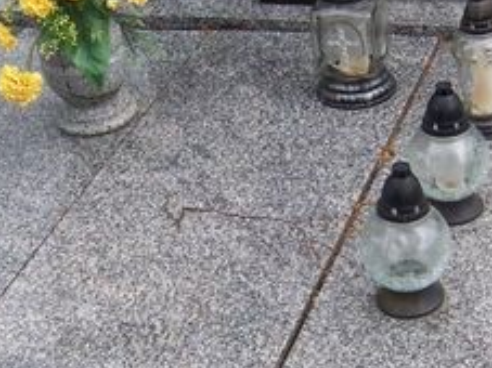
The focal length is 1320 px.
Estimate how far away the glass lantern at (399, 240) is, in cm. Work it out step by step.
Edges: (405, 161), (405, 319)
True size ≈ 24.6 cm
Apparent size = 319 - 161 = 158 px
Distance = focal length * true size / apparent size = 1320 * 24.6 / 158 = 205.5 cm
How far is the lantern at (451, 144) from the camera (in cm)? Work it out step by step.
Edges: (426, 102), (481, 214)
True size ≈ 21.2 cm
Apparent size = sqrt((481 - 426)^2 + (214 - 102)^2) = 125 px
Distance = focal length * true size / apparent size = 1320 * 21.2 / 125 = 223.9 cm
